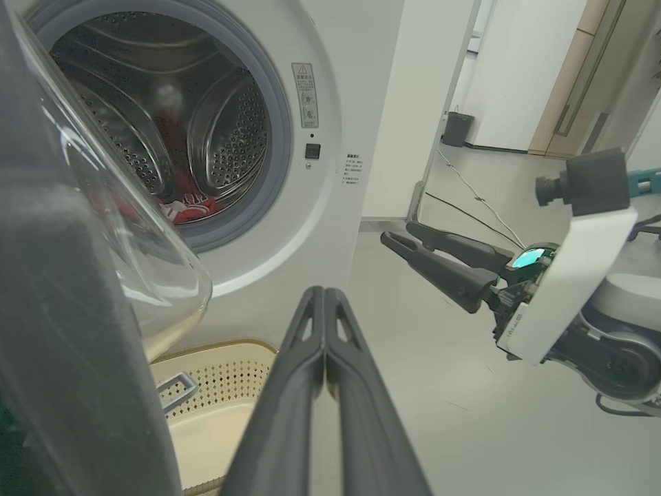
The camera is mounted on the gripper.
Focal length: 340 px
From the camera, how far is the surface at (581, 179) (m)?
0.150m
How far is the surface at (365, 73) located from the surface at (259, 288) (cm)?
33.8cm
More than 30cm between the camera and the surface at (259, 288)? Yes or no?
Yes
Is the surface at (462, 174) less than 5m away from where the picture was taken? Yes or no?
Yes
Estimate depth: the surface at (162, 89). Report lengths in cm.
63.6cm
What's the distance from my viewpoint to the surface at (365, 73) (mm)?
403mm
